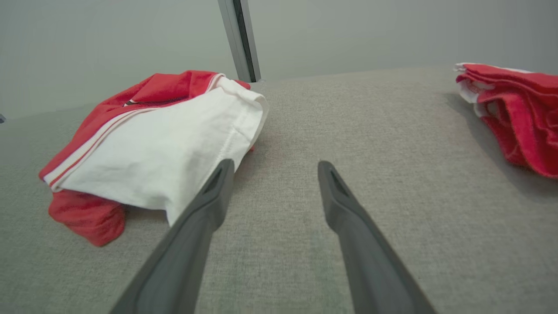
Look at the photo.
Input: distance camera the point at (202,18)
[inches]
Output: Its depth is about 22.0 in.
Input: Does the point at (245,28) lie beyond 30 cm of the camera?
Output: yes
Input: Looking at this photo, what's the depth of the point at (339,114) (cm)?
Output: The depth is 24.0 cm.
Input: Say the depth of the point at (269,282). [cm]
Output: Roughly 12.3 cm.
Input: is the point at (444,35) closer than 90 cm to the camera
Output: yes
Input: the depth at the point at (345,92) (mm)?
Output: The depth is 284 mm.
